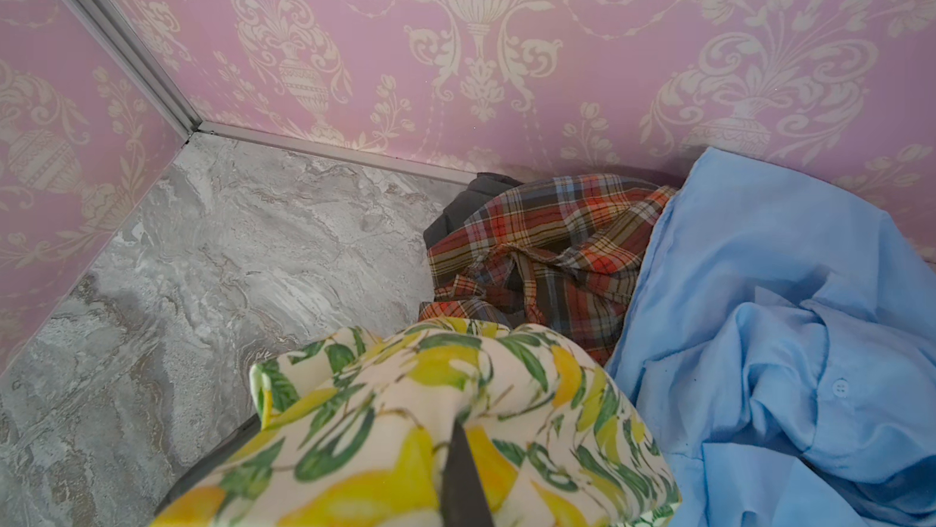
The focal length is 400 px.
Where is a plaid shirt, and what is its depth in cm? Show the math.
Position in the image: (542, 260)
Edges: (456, 230), (637, 276)
Span in the image = sqrt((637 - 456)**2 + (276 - 230)**2) = 187 px
Actual span ~ 17.7 cm
Depth = focal length * actual span / span in the image = 400 * 17.7 / 187 = 37.9 cm
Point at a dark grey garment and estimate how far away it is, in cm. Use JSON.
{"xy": [490, 183], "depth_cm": 48.6}
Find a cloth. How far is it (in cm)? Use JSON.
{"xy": [335, 479], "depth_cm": 6.5}
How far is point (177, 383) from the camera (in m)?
0.51
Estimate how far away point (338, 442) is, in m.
0.07
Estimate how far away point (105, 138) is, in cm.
68.0
